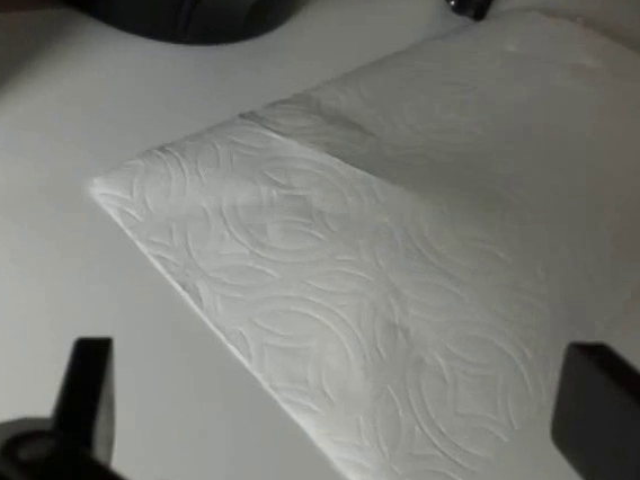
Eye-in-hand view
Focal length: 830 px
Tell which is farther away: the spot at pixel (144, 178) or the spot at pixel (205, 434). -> The spot at pixel (144, 178).
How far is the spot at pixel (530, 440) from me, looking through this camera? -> Approx. 0.32 metres.
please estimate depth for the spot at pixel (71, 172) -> Approx. 0.33 metres.
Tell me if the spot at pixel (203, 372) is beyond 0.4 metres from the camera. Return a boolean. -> False
